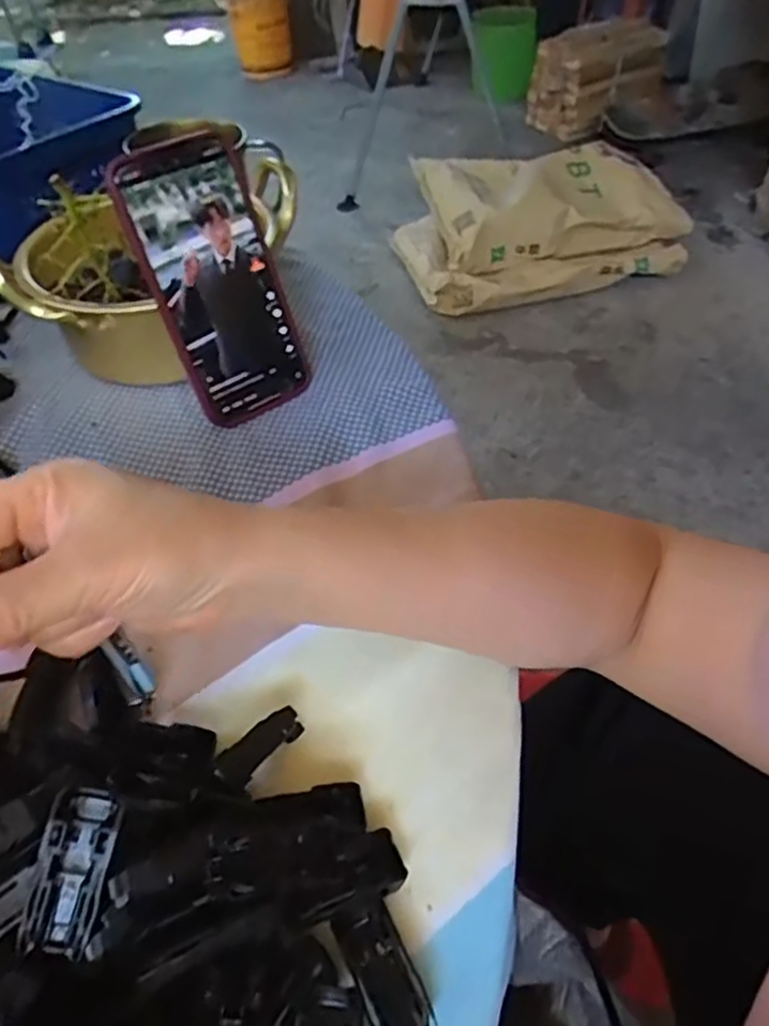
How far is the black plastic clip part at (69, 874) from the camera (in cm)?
21.5
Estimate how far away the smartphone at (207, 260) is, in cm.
42.9
